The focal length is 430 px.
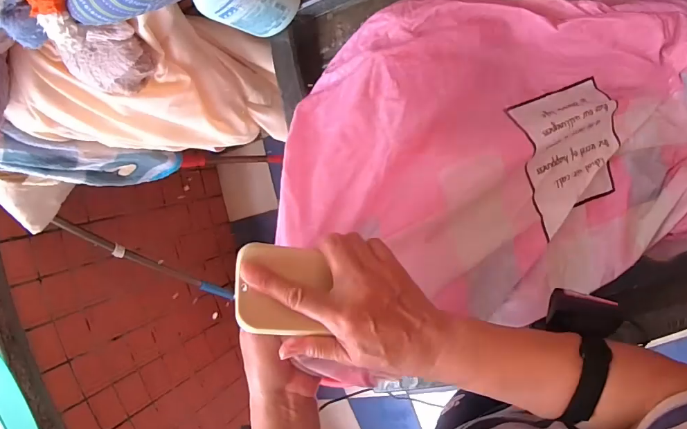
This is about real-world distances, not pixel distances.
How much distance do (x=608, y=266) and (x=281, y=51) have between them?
0.504 meters

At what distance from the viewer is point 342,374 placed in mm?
350

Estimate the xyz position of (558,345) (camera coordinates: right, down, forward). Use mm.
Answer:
(159, 106, 287)

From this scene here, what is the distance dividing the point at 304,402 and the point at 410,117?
29.2cm

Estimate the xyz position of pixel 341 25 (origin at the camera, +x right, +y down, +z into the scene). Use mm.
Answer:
(-12, -255, 544)

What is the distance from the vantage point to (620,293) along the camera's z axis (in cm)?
47.5

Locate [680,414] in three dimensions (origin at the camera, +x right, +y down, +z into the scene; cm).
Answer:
(22.1, 15.3, 20.5)

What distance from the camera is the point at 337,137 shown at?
0.430m

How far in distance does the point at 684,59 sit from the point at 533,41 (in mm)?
208

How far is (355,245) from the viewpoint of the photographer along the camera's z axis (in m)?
0.336

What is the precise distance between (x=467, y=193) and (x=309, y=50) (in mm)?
330

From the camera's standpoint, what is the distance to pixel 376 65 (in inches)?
17.29

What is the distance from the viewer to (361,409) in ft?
4.710

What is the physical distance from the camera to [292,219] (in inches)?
15.70

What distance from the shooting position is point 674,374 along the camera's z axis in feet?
0.830

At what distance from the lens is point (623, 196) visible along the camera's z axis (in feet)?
1.418

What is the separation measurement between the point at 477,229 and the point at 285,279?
0.203 m

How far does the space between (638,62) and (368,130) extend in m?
0.363
